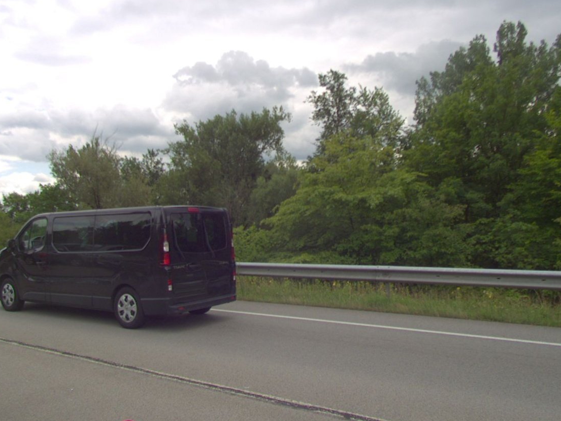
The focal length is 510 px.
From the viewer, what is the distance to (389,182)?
16.3 meters

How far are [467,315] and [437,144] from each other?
11616 millimetres

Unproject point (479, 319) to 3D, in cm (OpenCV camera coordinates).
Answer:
(323, 175, 863)

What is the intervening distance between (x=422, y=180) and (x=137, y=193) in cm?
3152

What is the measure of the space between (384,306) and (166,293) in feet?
14.1

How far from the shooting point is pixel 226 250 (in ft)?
23.7

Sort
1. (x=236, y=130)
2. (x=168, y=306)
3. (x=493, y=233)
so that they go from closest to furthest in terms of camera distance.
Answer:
(x=168, y=306) < (x=493, y=233) < (x=236, y=130)

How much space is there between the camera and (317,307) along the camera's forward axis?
9978 millimetres

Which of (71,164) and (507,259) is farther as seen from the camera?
(71,164)

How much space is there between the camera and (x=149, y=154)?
71.3 meters

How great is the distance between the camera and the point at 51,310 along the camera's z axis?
9.60m

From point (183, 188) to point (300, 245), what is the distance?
154 feet

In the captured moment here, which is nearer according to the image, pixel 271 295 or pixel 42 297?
pixel 271 295

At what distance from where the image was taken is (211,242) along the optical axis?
7.00 m

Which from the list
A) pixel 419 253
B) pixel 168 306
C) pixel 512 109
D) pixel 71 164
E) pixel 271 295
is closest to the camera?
pixel 168 306

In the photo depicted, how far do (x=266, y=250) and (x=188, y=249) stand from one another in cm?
165

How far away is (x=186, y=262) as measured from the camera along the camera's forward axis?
6934 millimetres

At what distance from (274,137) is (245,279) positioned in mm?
70510

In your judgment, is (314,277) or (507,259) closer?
(314,277)

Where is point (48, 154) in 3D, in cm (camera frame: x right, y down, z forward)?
(-2008, -478, 4229)

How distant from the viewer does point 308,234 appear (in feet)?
53.7

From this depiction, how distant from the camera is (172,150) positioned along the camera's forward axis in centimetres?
7625

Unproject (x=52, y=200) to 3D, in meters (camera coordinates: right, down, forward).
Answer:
(-19.41, -0.86, 41.41)
